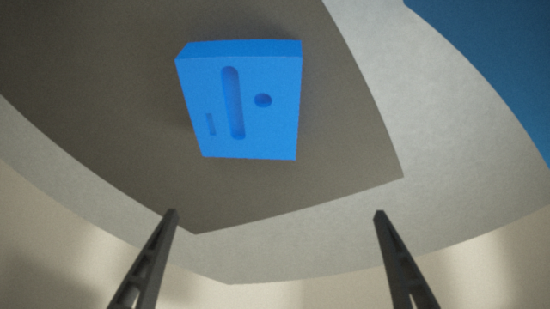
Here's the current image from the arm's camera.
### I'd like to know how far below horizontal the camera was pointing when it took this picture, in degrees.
41

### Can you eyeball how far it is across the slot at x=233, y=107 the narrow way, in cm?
2.3

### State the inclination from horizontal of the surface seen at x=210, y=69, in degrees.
0

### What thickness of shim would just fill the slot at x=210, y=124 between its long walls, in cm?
1.1

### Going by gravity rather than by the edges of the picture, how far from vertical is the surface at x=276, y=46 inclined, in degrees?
0

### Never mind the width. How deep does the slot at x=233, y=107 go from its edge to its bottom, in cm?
0.9

